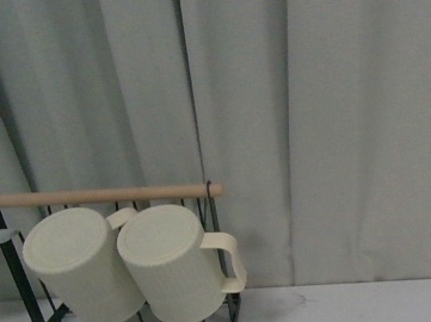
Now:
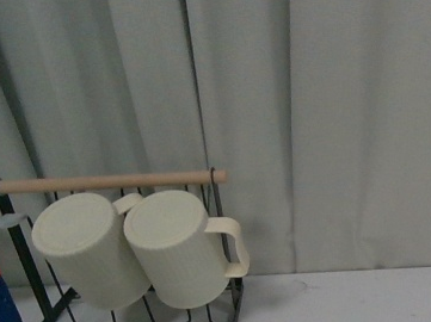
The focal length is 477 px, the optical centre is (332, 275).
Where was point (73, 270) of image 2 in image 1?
[65, 286]
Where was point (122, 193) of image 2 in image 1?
[116, 207]
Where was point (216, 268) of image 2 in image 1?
[212, 284]
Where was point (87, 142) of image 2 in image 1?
[81, 155]
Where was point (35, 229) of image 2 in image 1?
[26, 245]
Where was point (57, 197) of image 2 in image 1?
[51, 211]
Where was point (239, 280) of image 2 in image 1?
[236, 295]
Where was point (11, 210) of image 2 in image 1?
[3, 225]
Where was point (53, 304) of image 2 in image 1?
[45, 320]
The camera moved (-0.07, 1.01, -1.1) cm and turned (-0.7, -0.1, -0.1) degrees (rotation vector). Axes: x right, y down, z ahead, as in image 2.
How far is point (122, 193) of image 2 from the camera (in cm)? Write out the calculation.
In image 1: (116, 207)
Lens distortion: small
Without the rotation = (116, 207) rotated by (0.7, 0.1, 0.1) degrees = (117, 201)
Shift in y = 201 - 193 = 8 px, too small to triangulate
Depth ≈ 50.1 cm
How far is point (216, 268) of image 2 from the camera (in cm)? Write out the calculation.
In image 1: (212, 284)
Lens distortion: small
Without the rotation = (212, 284) rotated by (0.7, 0.1, 0.1) degrees = (213, 278)
Shift in y = 278 - 268 = 10 px
Pixels from centre = 278 - 275 = 3 px
Depth = (focal length · move down - pixels from centre · move ahead) / shift = (477 · 1.01 - 3 · (-1.1)) / 10 = (481.77 - (-3.3)) / 10 = 485.07 / 10 = 48.5 cm
